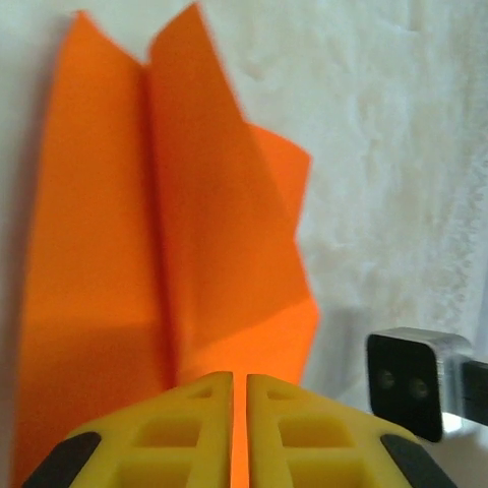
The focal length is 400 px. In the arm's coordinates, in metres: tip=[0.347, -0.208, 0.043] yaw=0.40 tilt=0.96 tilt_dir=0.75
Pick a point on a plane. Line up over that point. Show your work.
Plane: at (174, 234)
Where the gripper would land: (188, 372)
Gap right in the image ~ -0.002 m
Gap up in the image ~ 0.036 m
Image right, in the arm's axes = (cos(yaw), sin(yaw)) = (cos(0.40), sin(0.40)) = (0.921, 0.389)
Image up, in the arm's axes = (-sin(yaw), cos(yaw)) = (-0.389, 0.921)
Move = gap right * image right + gap up * image up = -0.002 * (0.921, 0.389) + 0.036 * (-0.389, 0.921) = (-0.016, 0.032) m
New position = tip + move = (0.347, -0.208) + (-0.016, 0.032) = (0.331, -0.176) m
Distance to move = sqrt((-0.016)**2 + 0.032**2) = 0.036 m
Lined up to begin with (within 0.02 m)? 0.036 >= 0.02, so no
